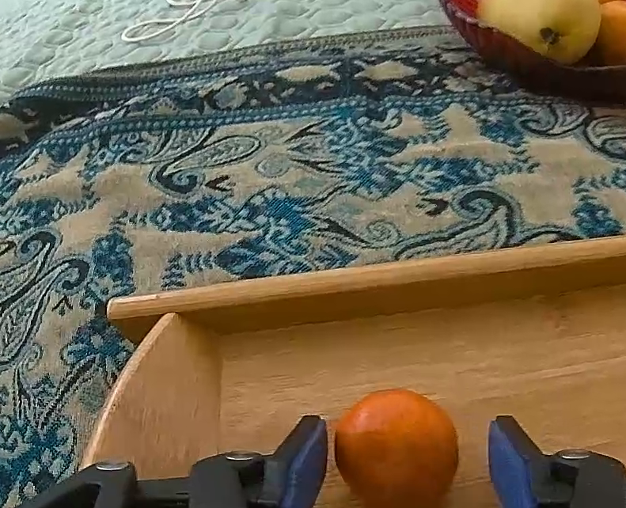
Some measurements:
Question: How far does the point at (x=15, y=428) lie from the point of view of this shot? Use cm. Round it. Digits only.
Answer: 20

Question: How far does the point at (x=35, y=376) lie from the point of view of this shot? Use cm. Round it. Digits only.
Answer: 22

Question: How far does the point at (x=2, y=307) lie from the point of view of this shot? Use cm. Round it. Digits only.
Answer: 26

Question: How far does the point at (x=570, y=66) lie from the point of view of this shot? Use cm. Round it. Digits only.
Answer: 32

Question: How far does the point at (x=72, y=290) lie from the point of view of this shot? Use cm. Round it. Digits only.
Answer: 25

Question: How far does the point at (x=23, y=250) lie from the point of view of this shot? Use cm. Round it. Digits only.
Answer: 29

